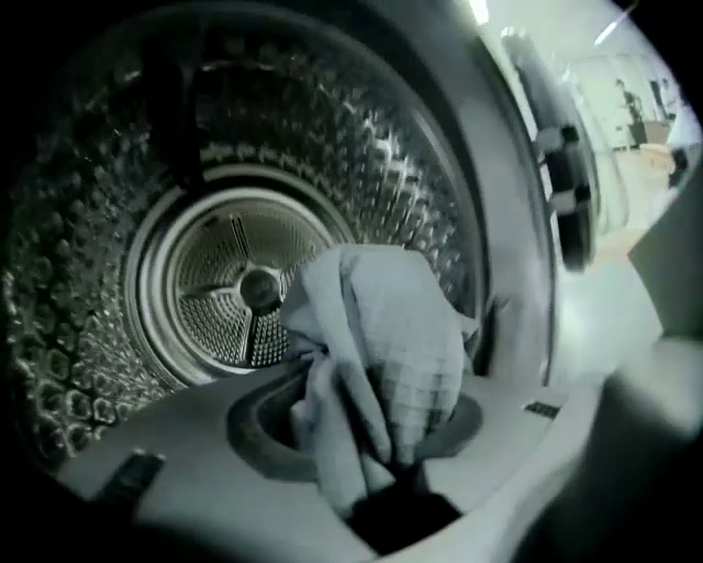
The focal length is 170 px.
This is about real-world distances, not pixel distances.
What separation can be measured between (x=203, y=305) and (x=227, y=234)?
0.172 metres

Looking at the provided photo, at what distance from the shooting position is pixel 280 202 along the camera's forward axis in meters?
0.380

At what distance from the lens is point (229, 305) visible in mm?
333

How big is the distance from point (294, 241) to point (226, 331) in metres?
0.281

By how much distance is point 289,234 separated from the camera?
1.343ft

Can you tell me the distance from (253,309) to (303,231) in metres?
0.241

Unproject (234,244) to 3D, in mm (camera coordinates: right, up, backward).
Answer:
(-289, 84, -338)

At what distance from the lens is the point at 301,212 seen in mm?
414

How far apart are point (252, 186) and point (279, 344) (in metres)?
0.400

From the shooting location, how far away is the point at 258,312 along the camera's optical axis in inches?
14.65

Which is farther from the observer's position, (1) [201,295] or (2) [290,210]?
(2) [290,210]

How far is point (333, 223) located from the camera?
439 millimetres

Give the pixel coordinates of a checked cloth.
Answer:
(383, 330)

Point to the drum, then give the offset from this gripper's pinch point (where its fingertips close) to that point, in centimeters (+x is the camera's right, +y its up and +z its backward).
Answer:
[236,286], offset (-29.3, 3.8, -23.6)

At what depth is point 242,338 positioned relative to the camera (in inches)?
13.38

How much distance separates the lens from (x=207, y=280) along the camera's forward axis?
0.994ft

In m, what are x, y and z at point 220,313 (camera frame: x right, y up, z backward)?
(-0.315, -0.079, -0.317)

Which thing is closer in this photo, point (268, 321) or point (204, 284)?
point (204, 284)
